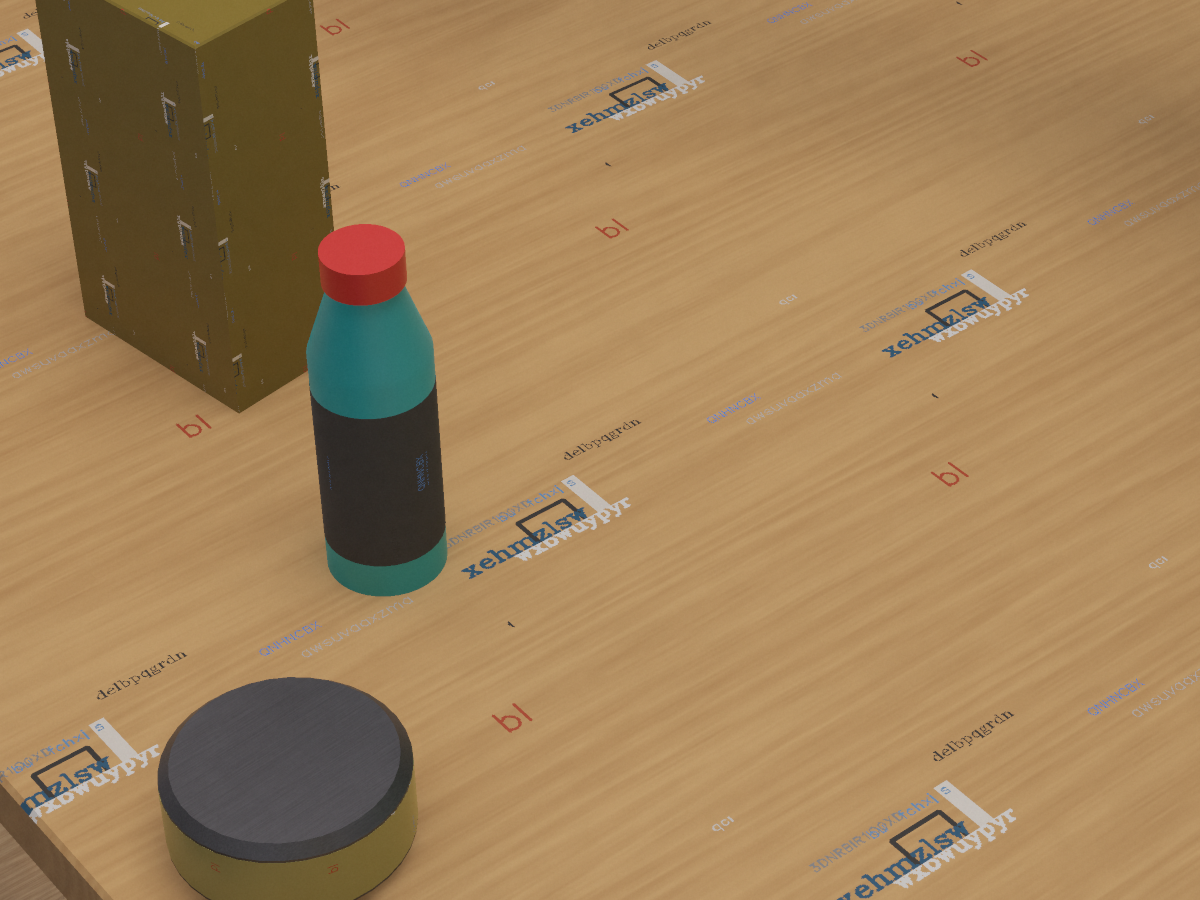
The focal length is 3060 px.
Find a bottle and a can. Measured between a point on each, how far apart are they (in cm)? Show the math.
Bottle: at (375, 418), depth ~ 107.0 cm
Can: at (288, 793), depth ~ 100.0 cm
Difference across the image ~ 12.6 cm
Depth difference = 107.0 - 100.0 = 7.0 cm
Distance = sqrt(difference across the image**2 + depth difference**2) = sqrt(12.6**2 + 7.0**2) = 14.4 cm
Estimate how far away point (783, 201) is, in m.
1.31
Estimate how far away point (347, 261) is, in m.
1.05
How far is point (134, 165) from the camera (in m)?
1.17
